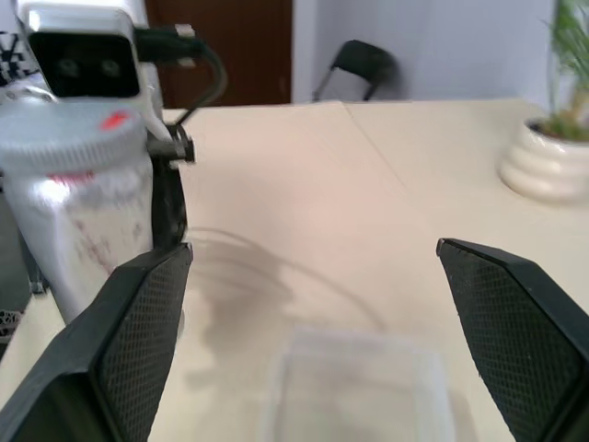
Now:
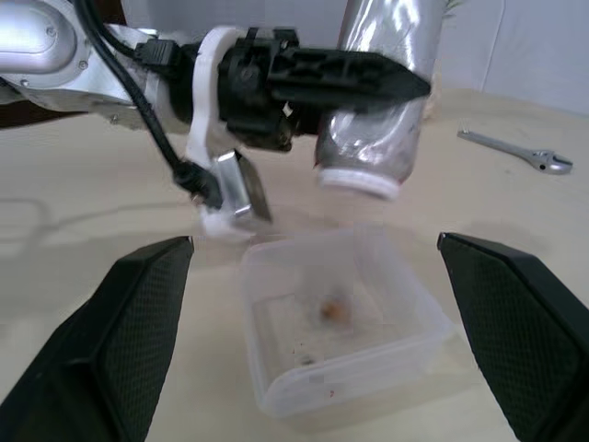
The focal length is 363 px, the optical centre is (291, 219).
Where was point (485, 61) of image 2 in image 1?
out of view
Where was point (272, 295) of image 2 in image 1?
[295, 371]
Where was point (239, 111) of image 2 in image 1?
moved
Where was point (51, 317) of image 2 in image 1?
hidden
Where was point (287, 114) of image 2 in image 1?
moved
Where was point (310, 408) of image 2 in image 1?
out of view
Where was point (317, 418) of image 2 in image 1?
out of view
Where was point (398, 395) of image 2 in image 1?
out of view
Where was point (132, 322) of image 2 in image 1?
on the gripper
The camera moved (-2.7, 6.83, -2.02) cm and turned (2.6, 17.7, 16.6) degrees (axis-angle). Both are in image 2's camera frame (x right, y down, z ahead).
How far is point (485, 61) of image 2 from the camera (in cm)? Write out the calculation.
In image 1: out of view, so can't triangulate
Estimated depth: about 65.1 cm
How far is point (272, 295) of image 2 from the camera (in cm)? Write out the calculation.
In image 1: (295, 371)
Lens distortion: small
Corrected for the turn = (295, 371) rotated by (-2.6, -17.7, -16.6) degrees = (229, 404)
Disparity in y = 404 - 295 = 109 px
Pixels from centre = 404 - 219 = 185 px
Depth = (focal length * move down - pixels from centre * move ahead) / disparity = (363 * 6.83 - 185 * (-2.02)) / 109 = (2479.29 - (-373.7)) / 109 = 2852.99 / 109 = 26.2 cm
